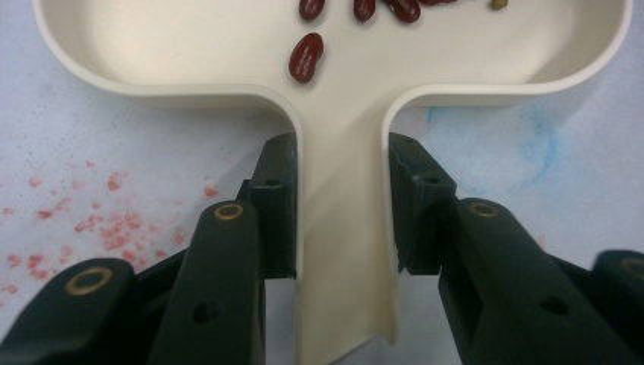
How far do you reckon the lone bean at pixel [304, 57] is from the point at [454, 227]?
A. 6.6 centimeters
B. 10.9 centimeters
A
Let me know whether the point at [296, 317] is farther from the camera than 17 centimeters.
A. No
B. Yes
A
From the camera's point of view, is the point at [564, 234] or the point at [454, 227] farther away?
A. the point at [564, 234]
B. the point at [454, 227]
A
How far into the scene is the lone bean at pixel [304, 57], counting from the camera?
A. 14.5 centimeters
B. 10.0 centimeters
B
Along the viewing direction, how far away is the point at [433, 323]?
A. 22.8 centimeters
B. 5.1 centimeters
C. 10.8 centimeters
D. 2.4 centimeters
C
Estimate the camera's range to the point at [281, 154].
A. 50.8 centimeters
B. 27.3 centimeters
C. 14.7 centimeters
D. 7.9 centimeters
D
